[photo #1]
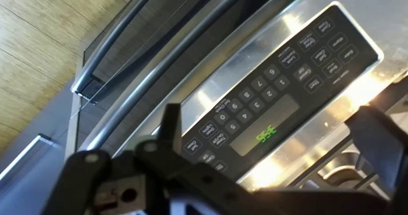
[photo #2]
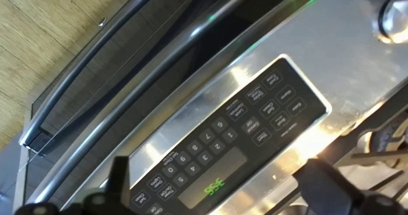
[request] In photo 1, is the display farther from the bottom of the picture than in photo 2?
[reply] yes
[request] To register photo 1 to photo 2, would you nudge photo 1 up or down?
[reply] down
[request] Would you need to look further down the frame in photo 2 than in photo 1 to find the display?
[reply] yes
